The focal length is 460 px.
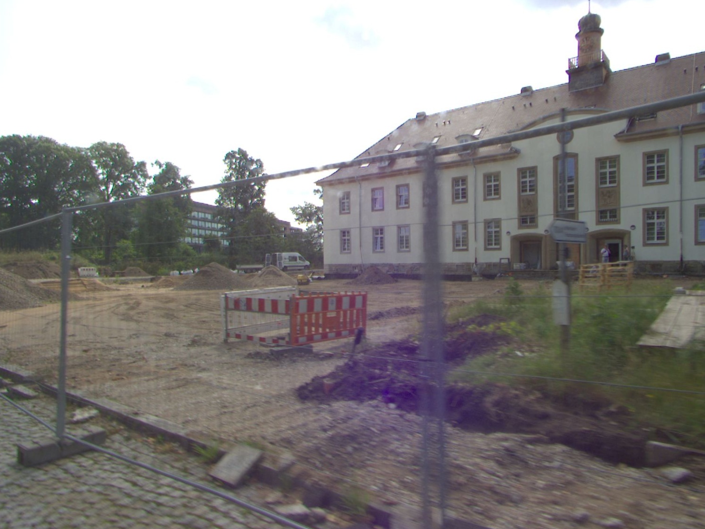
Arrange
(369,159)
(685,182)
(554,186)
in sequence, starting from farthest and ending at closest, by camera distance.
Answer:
(554,186), (685,182), (369,159)

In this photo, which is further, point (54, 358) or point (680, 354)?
point (54, 358)

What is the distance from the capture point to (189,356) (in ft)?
29.2

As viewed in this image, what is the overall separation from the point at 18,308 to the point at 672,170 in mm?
37694

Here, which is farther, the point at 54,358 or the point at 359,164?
the point at 54,358

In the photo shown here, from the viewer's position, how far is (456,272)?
131 feet

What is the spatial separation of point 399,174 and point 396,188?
4.01ft

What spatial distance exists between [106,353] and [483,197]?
1325 inches

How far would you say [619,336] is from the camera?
16.8 feet

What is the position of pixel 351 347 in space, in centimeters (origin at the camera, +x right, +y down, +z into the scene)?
(-2, 153, 889)

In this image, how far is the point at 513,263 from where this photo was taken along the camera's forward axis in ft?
120

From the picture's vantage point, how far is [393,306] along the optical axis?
18608mm

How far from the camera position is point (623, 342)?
4.45m

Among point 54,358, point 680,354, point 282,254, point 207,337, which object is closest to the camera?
point 680,354

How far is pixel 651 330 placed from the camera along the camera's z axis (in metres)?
5.55

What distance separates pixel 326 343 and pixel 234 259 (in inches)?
2730

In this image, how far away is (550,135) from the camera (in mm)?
1681

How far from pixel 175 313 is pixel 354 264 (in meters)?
30.2

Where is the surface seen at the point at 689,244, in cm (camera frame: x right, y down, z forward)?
(2208, -124, 2911)

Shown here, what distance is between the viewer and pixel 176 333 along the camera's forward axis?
494 inches

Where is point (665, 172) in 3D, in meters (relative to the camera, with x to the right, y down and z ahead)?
(21.07, -5.95, 30.01)

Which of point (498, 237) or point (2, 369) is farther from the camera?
point (498, 237)

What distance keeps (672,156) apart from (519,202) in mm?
10540
